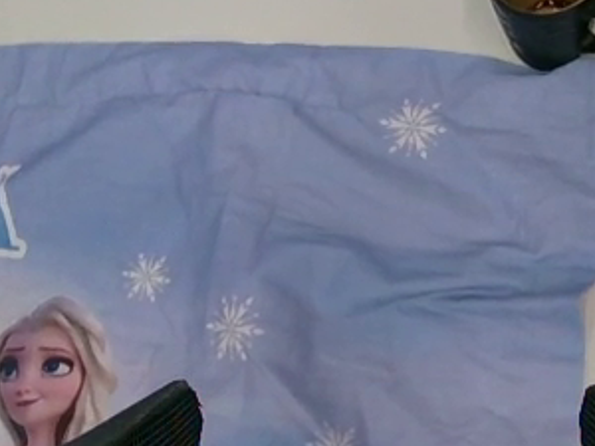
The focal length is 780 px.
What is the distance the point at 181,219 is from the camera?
54.1 cm

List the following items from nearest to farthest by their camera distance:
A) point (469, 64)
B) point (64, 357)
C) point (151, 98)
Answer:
point (469, 64), point (64, 357), point (151, 98)

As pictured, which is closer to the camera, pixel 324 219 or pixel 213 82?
pixel 324 219

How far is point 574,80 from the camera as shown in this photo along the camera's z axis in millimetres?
469

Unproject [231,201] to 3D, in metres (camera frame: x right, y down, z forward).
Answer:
(-0.043, -0.014, 0.530)

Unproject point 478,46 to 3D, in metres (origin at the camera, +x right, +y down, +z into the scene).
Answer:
(0.119, -0.115, 0.508)

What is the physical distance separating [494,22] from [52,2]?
0.353 metres

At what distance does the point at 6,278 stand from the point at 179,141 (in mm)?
157

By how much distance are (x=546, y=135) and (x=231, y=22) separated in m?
0.247

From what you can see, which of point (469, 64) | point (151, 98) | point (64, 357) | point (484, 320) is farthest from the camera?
point (151, 98)

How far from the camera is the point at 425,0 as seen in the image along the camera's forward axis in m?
0.534

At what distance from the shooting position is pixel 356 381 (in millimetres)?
458

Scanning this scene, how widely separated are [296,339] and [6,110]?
31.0 cm

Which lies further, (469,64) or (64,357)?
(64,357)

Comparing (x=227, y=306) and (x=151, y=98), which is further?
(x=151, y=98)

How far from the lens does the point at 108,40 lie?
0.622 meters

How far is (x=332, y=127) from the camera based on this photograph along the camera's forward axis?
1.716ft

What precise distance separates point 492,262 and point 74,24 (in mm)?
382

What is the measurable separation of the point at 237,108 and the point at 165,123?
2.16 inches

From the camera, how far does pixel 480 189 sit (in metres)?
0.473

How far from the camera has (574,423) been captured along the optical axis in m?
0.410

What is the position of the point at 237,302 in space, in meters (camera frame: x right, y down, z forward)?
(-0.037, 0.051, 0.500)

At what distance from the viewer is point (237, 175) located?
1.755 feet
